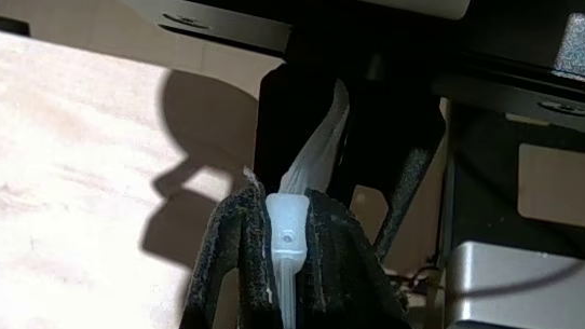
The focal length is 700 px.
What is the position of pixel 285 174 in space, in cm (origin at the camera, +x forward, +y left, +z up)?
(14.1, 0.2, -0.2)

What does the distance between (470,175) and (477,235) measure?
4.4 cm

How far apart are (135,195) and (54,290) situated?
59mm

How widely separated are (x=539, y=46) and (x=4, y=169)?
0.26m

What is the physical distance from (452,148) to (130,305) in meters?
0.27

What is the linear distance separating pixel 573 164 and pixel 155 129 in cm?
30.8

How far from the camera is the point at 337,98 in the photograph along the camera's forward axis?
0.459ft

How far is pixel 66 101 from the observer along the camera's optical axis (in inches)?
13.48

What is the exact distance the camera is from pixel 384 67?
5.33 inches

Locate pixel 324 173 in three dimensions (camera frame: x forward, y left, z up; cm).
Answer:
(14.0, -0.6, -0.2)

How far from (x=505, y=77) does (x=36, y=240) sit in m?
0.24

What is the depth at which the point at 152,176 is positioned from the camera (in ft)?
1.10

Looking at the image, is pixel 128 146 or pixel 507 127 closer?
pixel 128 146

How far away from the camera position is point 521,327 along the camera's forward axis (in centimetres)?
43.9

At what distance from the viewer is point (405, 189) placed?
152 mm

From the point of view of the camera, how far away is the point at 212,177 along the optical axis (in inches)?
13.46

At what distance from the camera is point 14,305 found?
0.30 m

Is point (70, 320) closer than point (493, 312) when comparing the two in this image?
Yes

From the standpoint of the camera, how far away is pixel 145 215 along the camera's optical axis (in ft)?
1.07

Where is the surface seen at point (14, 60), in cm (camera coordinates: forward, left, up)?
(34.6, 13.9, 5.2)

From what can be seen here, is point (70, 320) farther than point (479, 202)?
No
